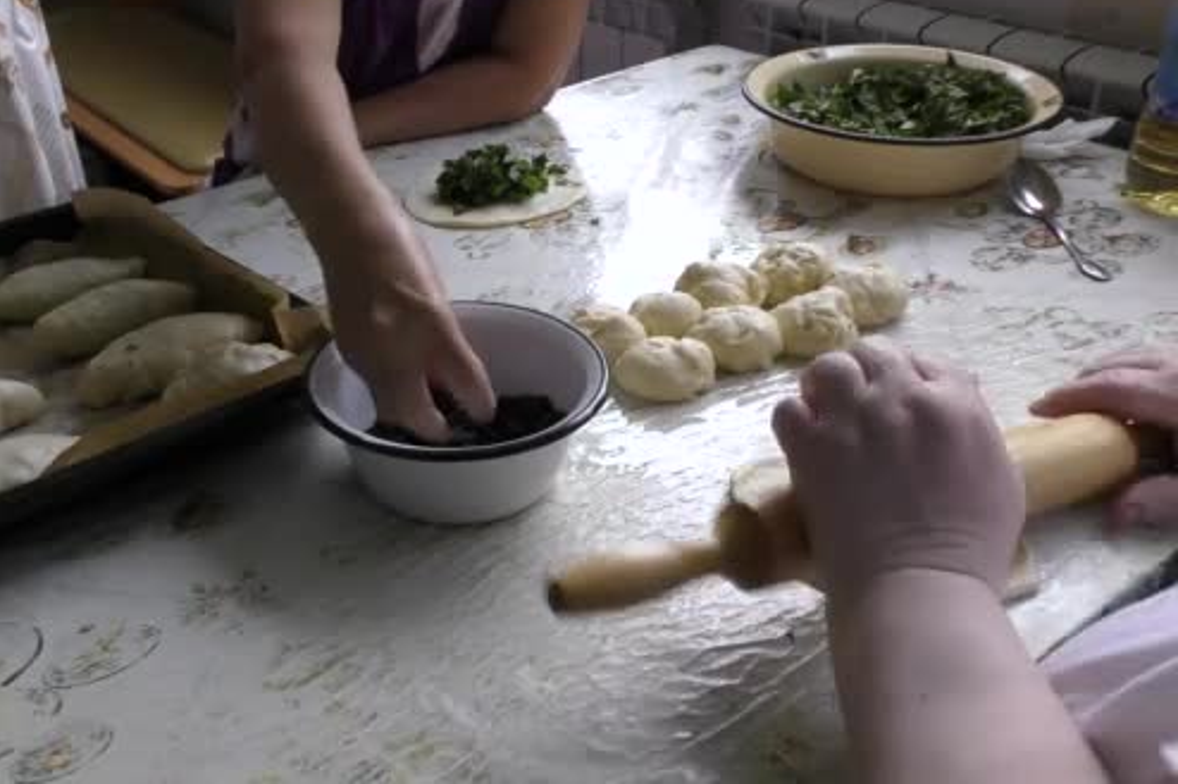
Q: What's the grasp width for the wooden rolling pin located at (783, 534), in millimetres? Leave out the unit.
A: 62
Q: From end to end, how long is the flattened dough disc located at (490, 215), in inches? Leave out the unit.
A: 5.7
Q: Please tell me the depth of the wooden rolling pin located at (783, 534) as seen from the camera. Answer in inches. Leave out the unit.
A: 36.2
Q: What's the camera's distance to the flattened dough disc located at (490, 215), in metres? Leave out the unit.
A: 1.352
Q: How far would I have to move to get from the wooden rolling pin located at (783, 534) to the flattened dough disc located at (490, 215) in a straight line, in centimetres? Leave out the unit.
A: 50.6
